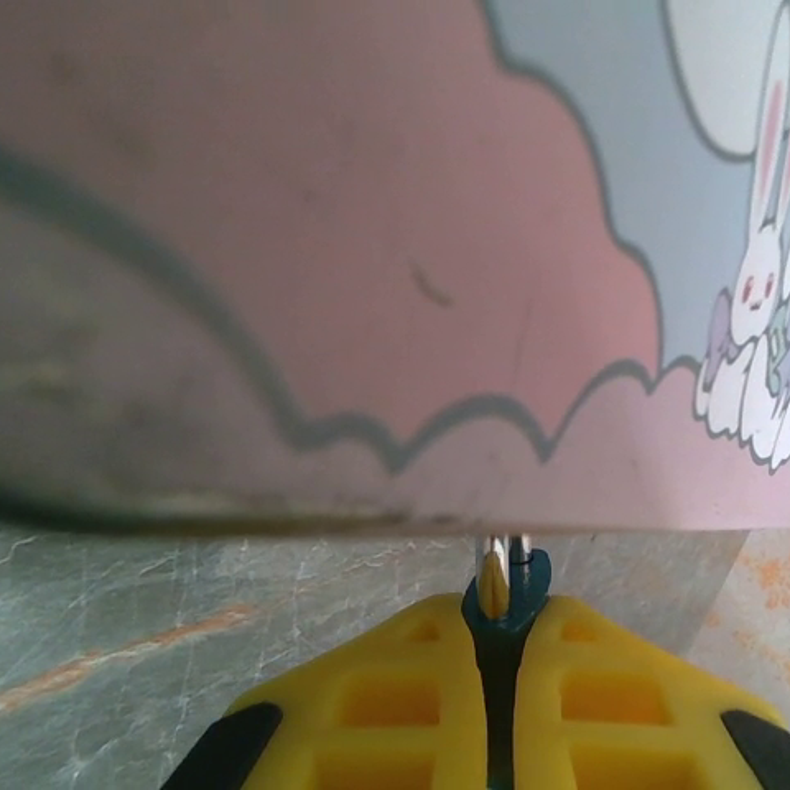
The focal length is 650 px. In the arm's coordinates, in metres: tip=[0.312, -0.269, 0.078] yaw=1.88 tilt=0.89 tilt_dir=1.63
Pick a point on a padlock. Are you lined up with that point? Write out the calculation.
Padlock: at (525, 581)
Where the gripper would land, going straight down: (246, 448)
Error right in the image ≈ 0.002 m
Error up in the image ≈ 0.014 m, ignoring height (the point only appears below the landing spot because of the viewpoint)
Image right, in the arm's axes = (cos(yaw), sin(yaw)) = (cos(1.88), sin(1.88)) = (-0.304, 0.953)
Image up, in the arm's axes = (-sin(yaw), cos(yaw)) = (-0.953, -0.304)
Move = error right * image right + error up * image up = 0.002 * (-0.304, 0.953) + 0.014 * (-0.953, -0.304) = (-0.014, -0.002) m
New position = tip + move = (0.312, -0.269) + (-0.014, -0.002) = (0.298, -0.271) m
Length of the move = sqrt((-0.014)^2 + (-0.002)^2) = 0.014 m
Lined up (within 0.02 m)? 0.014 < 0.02, so yes
